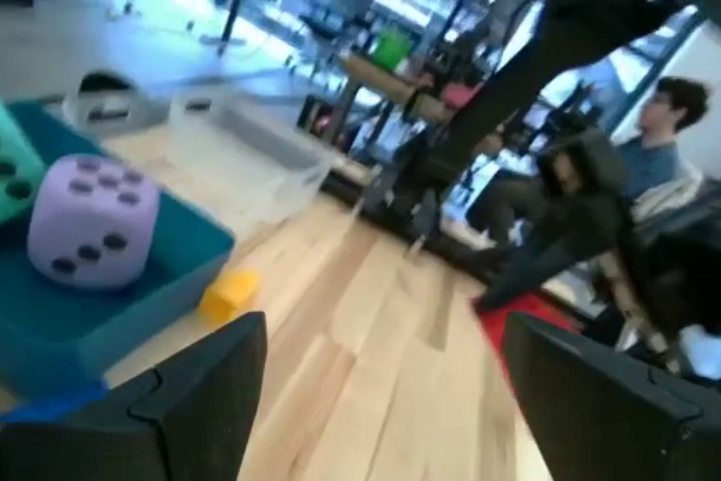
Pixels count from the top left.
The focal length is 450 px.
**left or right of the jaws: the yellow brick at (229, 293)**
left

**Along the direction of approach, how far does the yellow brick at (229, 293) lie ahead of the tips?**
about 10.0 inches

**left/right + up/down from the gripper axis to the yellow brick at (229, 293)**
4.6 inches to the left, 4.3 inches down

